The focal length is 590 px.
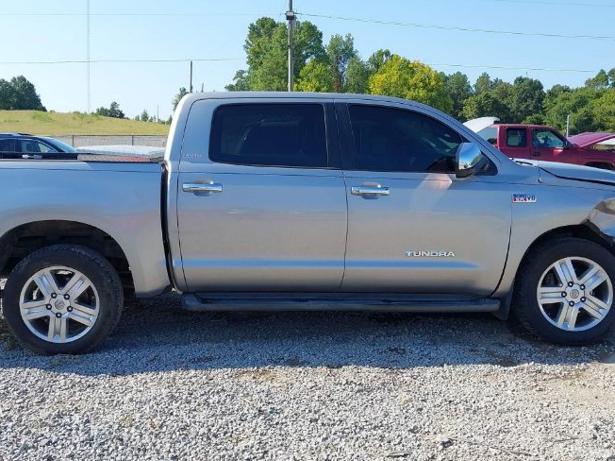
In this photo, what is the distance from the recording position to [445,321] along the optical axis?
5192 mm

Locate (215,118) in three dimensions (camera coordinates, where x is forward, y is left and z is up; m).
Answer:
(4.45, 0.70, 0.85)

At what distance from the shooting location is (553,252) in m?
4.51

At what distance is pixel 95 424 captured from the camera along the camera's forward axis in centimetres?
326

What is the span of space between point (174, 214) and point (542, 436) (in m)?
2.69

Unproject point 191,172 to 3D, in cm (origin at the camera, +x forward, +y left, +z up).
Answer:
(427, 85, 42)

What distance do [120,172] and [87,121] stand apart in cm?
7785

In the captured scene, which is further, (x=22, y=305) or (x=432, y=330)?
(x=432, y=330)

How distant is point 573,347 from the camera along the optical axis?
4607 millimetres

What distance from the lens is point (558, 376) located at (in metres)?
4.09

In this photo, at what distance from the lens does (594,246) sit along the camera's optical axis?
455 cm

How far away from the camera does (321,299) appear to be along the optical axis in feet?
14.4

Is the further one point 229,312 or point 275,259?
point 229,312

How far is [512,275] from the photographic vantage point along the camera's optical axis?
14.9ft

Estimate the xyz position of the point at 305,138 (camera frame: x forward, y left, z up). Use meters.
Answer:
(4.49, 0.02, 0.70)

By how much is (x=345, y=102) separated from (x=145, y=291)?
2084 mm

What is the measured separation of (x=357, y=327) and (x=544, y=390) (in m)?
1.58

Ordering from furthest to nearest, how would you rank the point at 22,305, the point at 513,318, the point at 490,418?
1. the point at 513,318
2. the point at 22,305
3. the point at 490,418

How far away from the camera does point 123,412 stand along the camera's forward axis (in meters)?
3.41

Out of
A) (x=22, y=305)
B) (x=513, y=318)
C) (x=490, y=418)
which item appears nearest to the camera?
(x=490, y=418)

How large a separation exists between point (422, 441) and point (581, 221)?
2.30 m

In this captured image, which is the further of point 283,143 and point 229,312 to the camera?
point 229,312

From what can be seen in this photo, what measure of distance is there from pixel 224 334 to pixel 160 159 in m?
1.48
